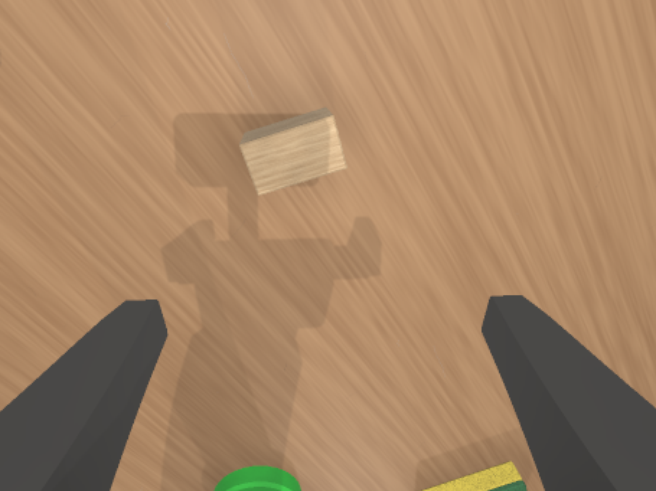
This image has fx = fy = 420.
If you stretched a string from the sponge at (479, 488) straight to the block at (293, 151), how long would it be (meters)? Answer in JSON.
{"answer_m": 0.397}
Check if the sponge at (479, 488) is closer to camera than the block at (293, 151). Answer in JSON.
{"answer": false}
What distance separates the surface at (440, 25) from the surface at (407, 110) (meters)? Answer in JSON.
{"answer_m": 0.053}
